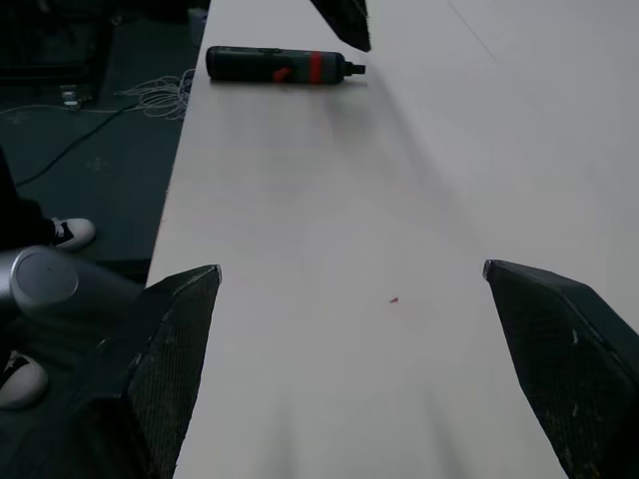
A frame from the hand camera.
How far is the spot at pixel (306, 437) away from the screwdriver @ (285, 65), in metres? Reply in plain English. They're about 0.356 metres apart.
Depth estimate for the spot at pixel (23, 272), please. Report lengths in metres. Reply in plain English. 0.367 metres, roughly.
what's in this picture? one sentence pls A wrist camera looks between two dark gripper fingers at a white tabletop with a dark, red-banded cylindrical tool near its far left edge, and a dark floor with cables and someone's shoes off to the left.
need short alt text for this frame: Wrist view of a tool on a white table
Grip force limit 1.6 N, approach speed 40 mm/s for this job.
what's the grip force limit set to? 1.6 N
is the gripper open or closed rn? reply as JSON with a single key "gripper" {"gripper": "open"}
